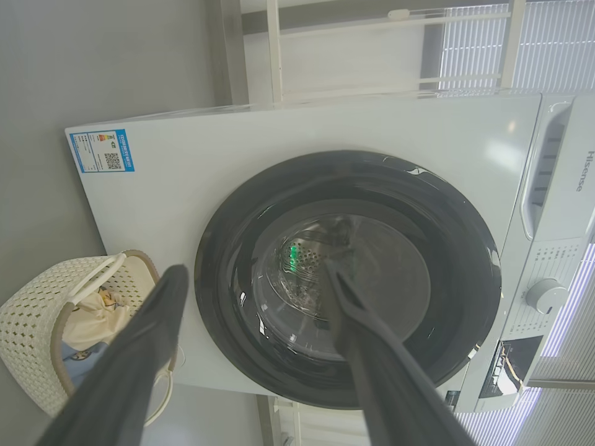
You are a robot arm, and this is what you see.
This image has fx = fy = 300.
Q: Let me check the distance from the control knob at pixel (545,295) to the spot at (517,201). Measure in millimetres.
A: ~169 millimetres
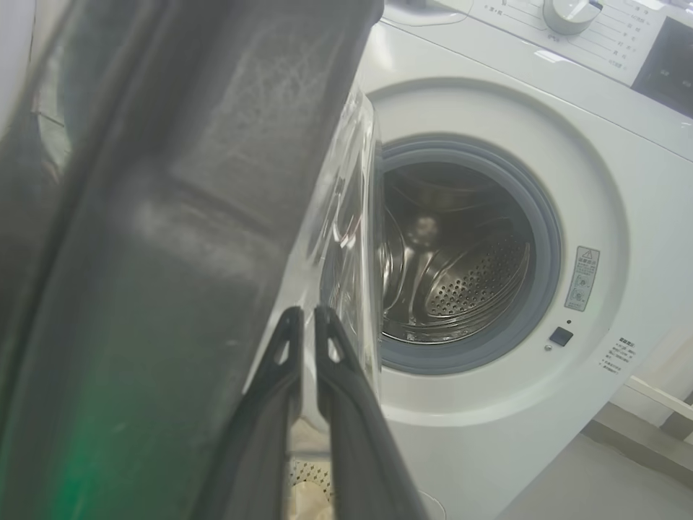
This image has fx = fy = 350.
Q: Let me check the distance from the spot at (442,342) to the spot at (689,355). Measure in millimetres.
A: ~1359 millimetres
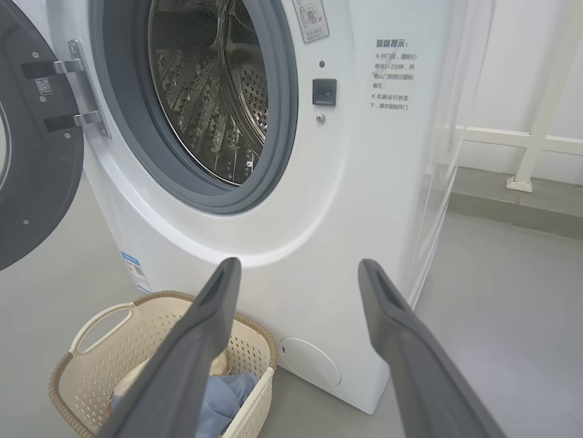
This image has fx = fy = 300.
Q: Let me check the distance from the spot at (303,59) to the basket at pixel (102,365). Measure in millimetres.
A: ~526 millimetres
